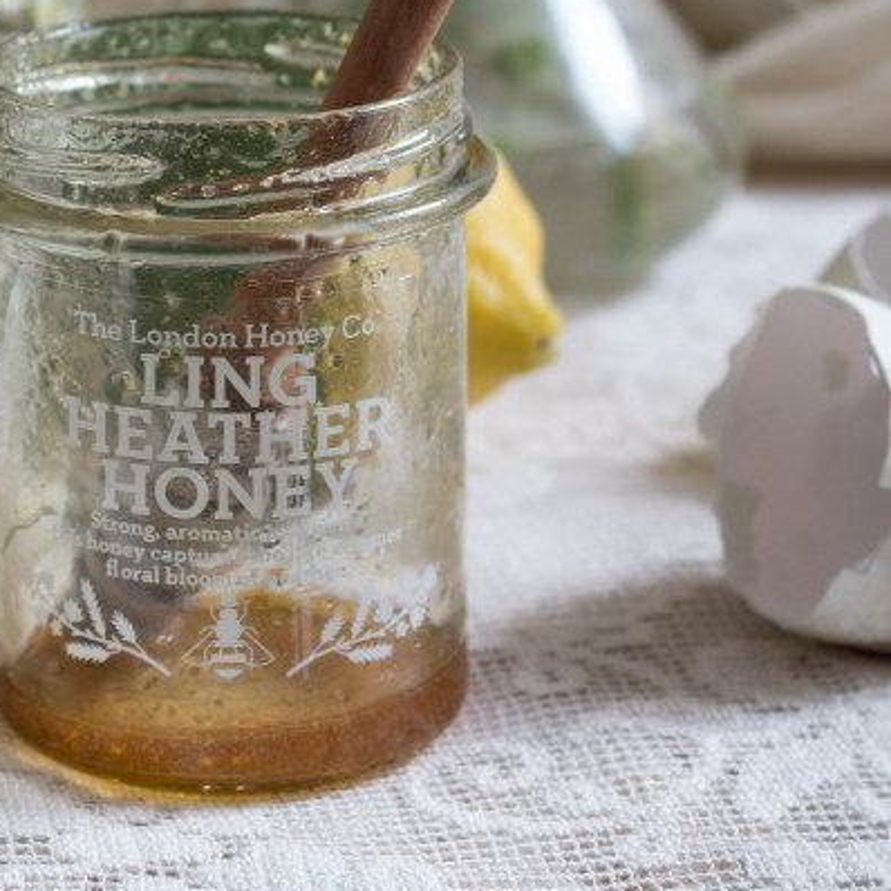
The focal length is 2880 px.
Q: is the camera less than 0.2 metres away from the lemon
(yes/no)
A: No.
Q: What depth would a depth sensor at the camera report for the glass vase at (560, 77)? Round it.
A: 0.56 metres.
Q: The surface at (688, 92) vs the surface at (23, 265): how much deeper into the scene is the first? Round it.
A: 0.19 metres.
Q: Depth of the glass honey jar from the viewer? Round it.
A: 0.39 metres.
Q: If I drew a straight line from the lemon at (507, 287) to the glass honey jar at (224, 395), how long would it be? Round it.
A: 0.10 metres.
